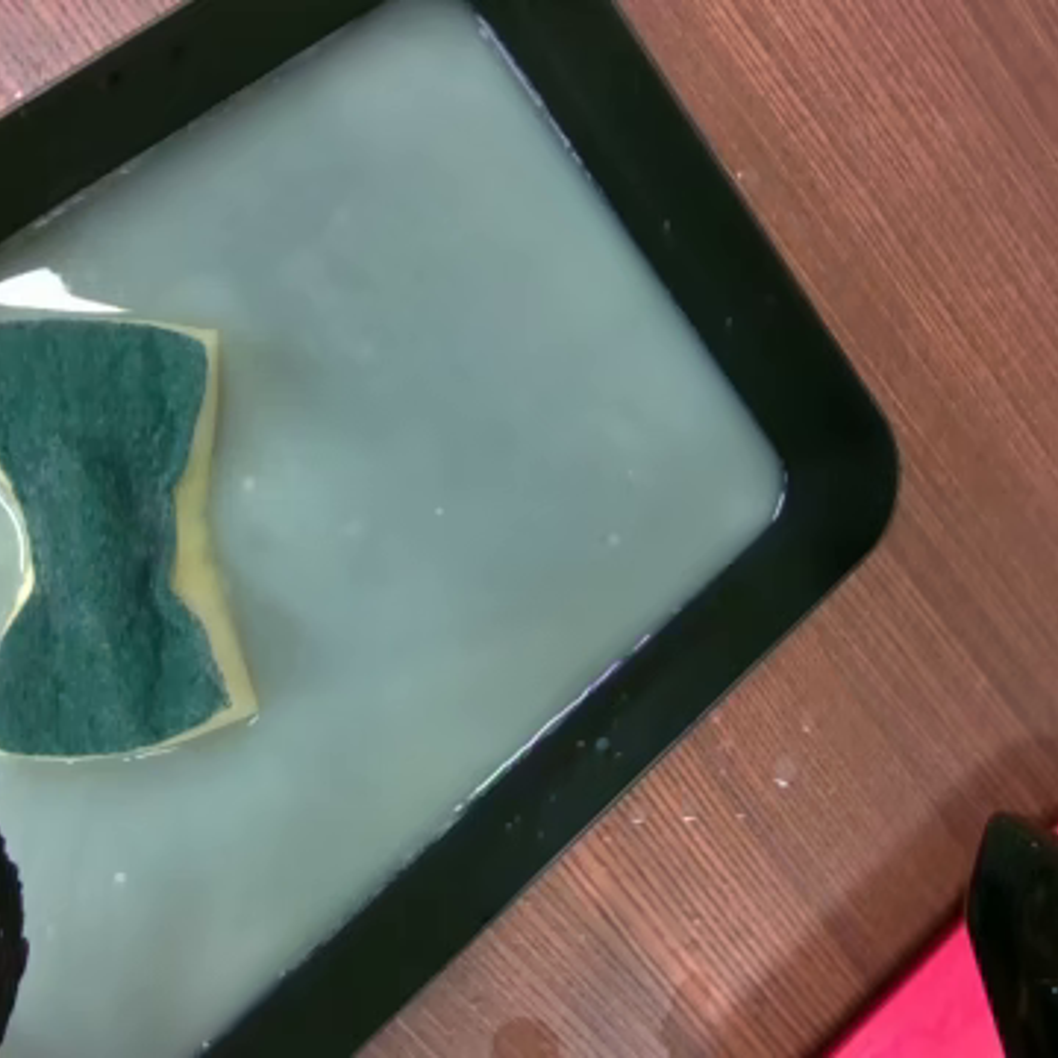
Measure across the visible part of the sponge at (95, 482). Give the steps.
Actual size ≈ 8.7 cm
Opposite edges: (79, 320), (124, 753)
Size in pixels = √((124 - 79)² + (753 - 320)²) = 435 px
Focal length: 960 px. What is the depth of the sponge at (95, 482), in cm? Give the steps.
Depth = focal length · actual size / size in pixels = 960 · 8.7 / 435 = 19.2 cm
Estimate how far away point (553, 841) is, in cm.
21.9
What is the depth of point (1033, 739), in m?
0.303
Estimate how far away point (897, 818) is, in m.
0.286
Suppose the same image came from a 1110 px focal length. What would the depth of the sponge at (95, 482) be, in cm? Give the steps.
Depth = focal length · actual size / size in pixels = 1110 · 8.7 / 435 = 22.2 cm
